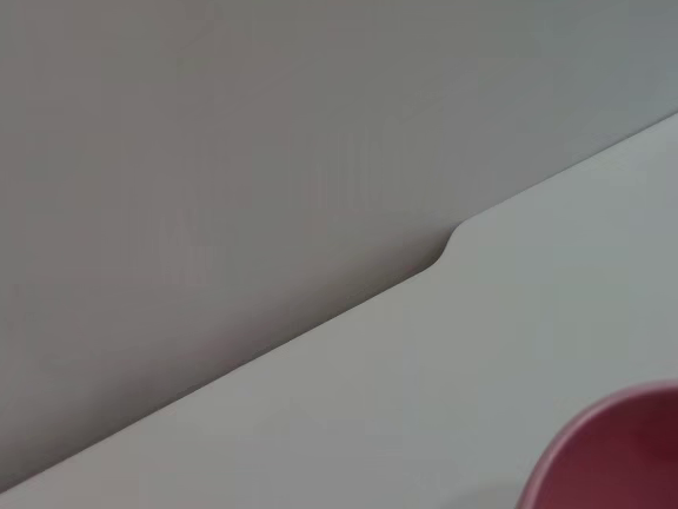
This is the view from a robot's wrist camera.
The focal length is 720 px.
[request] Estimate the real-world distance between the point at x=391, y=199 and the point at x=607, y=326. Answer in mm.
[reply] 159
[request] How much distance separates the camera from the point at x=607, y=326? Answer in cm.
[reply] 45.7
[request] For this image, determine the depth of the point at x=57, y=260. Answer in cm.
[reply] 35.6
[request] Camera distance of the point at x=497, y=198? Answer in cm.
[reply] 55.7
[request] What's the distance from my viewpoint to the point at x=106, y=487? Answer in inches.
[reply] 15.0
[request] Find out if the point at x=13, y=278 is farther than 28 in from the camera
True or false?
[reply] False
